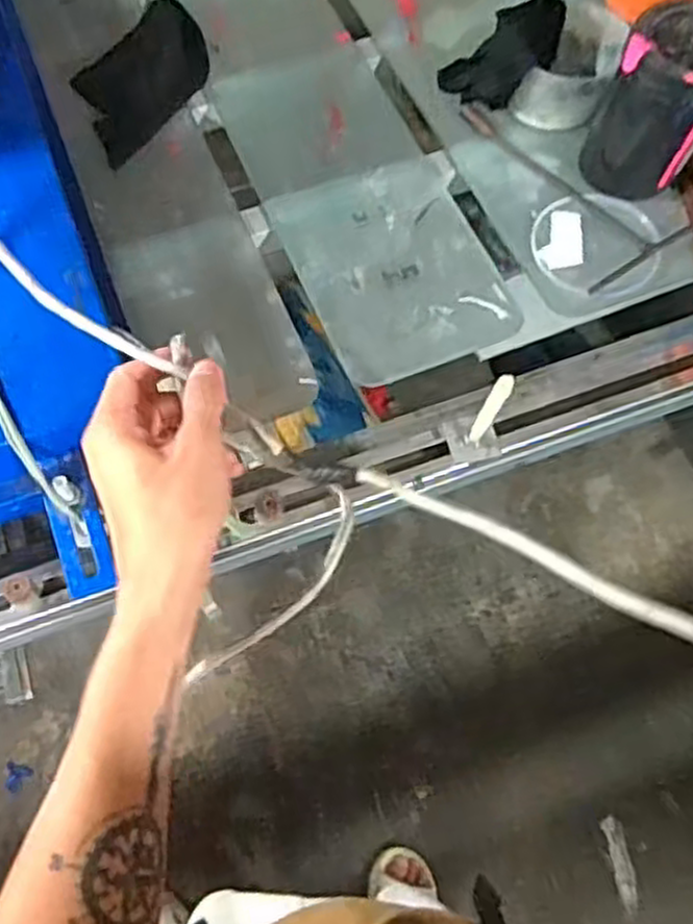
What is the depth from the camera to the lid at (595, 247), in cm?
85.8
